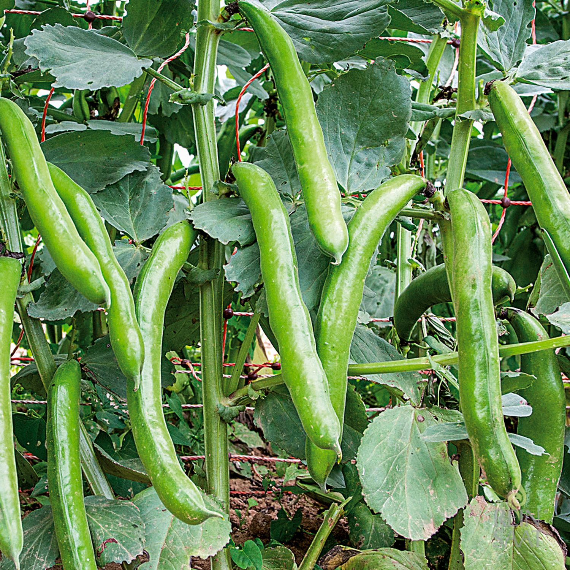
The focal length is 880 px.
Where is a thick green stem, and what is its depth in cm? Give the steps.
Pixel: (460, 124)
Endpoints: (451, 288), (471, 14)
Span in the image = sqrt((471 - 451)^2 + (288 - 14)^2) = 275 px
Actual span: about 16.1 cm
Distance = focal length * actual span / span in the image = 880 * 16.1 / 275 = 51.5 cm
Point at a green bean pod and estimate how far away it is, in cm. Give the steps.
Pixel: (479, 344)
Endpoints: (461, 189), (513, 506)
Span in the image = sqrt((513 - 461)^2 + (506 - 189)^2) = 321 px
Actual span: about 16.4 cm
Distance = focal length * actual span / span in the image = 880 * 16.4 / 321 = 45.0 cm
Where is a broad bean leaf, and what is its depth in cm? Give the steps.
Pixel: (365, 124)
Endpoints: (354, 192), (379, 57)
Span in the image = sqrt((379 - 354)^2 + (192 - 57)^2) = 137 px
Actual span: about 8.1 cm
Distance = focal length * actual span / span in the image = 880 * 8.1 / 137 = 52.0 cm
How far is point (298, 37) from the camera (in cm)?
53.1
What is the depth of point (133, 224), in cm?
54.1
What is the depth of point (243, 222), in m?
0.491
